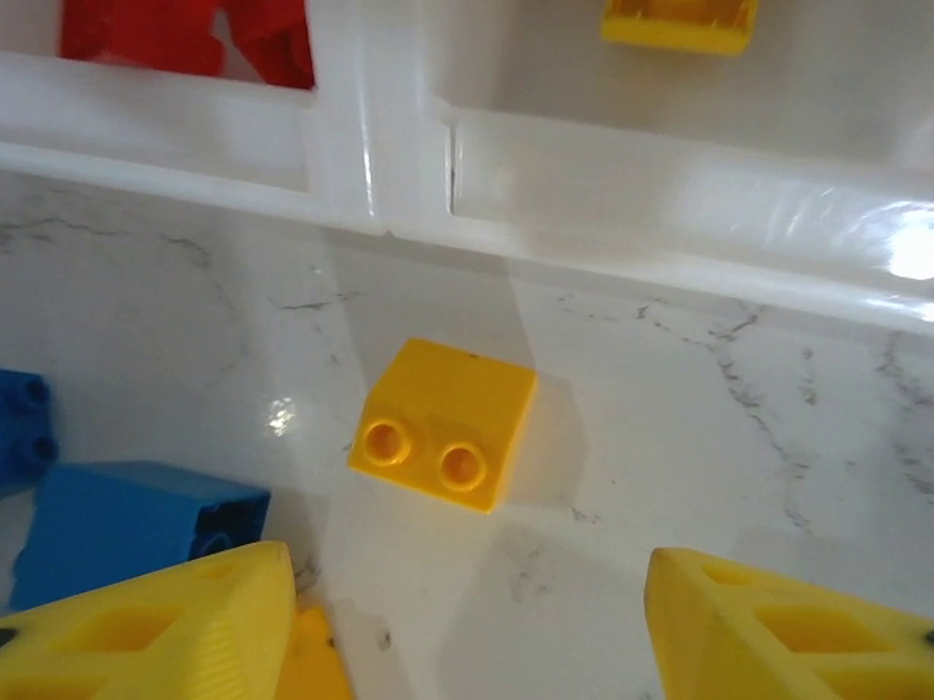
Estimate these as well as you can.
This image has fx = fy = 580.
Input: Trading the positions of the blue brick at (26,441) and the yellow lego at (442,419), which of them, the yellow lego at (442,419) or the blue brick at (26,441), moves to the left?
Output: the yellow lego
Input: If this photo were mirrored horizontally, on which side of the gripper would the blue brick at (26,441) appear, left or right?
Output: right
